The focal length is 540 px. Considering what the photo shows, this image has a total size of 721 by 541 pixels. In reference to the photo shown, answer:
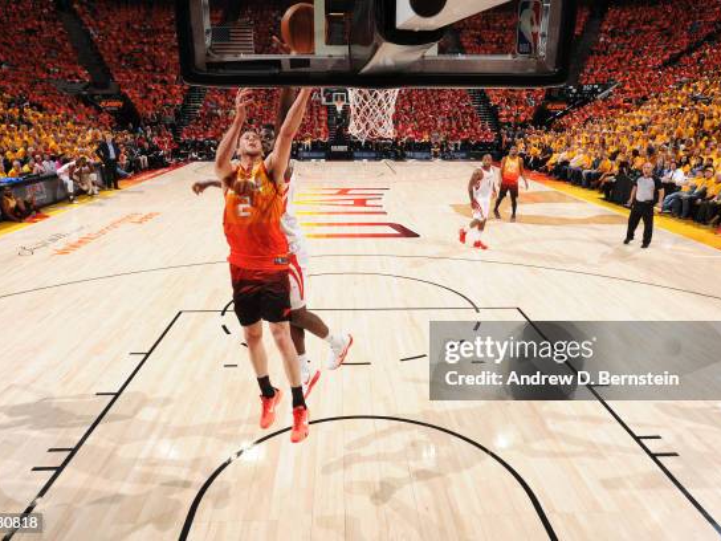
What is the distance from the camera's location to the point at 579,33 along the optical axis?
29.3 meters

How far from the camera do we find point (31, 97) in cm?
2297

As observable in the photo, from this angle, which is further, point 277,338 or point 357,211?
point 357,211

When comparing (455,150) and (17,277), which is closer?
(17,277)

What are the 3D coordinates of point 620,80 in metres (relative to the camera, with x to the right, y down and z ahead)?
(12.85, -9.38, 26.52)

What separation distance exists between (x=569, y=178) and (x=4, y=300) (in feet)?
53.5

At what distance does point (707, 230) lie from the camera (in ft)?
35.9

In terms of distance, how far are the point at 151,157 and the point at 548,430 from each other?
21622 mm

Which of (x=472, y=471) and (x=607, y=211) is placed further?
(x=607, y=211)

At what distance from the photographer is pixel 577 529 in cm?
316

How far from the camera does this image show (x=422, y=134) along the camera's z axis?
27.1m

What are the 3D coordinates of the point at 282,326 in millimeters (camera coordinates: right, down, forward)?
(-551, 400, 3801)

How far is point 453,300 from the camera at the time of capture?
6.86m

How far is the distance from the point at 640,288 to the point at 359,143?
21022 mm

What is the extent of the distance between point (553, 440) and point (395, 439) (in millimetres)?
1178

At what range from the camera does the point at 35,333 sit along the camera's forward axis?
19.4 feet

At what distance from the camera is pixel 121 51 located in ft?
96.6

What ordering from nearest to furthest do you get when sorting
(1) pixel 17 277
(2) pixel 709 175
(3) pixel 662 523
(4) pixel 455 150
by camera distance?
(3) pixel 662 523
(1) pixel 17 277
(2) pixel 709 175
(4) pixel 455 150

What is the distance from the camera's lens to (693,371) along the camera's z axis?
16.7 feet

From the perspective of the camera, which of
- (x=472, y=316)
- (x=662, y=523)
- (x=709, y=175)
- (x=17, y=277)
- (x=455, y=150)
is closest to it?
(x=662, y=523)

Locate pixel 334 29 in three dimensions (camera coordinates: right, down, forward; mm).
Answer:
(-130, -1206, 2685)

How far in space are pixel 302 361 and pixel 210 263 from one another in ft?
15.0

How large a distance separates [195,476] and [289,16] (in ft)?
9.65
